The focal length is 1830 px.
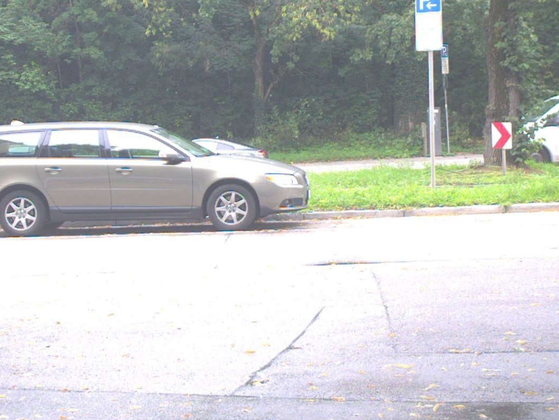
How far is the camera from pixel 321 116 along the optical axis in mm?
63374

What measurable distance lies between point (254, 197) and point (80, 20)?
1536 inches

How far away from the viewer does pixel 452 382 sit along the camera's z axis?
37.4ft

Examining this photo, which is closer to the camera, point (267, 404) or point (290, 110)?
point (267, 404)

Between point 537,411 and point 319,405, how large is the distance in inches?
49.7

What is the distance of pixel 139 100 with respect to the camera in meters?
63.9

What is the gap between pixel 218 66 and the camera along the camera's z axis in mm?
65891

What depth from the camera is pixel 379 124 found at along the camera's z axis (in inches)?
2514

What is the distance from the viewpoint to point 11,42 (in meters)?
61.0

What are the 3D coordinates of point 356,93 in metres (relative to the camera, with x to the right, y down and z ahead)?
(2.71, -4.05, 63.91)

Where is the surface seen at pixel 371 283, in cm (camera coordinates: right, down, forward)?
(86, 67, 1703)

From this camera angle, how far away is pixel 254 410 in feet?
34.1

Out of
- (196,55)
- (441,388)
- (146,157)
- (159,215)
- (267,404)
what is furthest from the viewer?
(196,55)

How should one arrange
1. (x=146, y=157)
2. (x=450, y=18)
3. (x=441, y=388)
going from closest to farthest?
(x=441, y=388) < (x=146, y=157) < (x=450, y=18)

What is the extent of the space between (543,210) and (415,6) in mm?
38093

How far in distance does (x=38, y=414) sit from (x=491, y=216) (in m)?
15.4

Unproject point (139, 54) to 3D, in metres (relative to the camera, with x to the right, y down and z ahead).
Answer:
(-4.83, -5.30, 62.65)

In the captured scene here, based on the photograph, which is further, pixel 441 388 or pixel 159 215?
pixel 159 215

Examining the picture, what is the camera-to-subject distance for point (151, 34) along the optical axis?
6252cm

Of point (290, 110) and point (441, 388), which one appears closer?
point (441, 388)

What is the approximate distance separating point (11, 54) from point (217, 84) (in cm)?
753

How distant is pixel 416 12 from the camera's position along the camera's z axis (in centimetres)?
6289

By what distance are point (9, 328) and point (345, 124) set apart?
164 ft
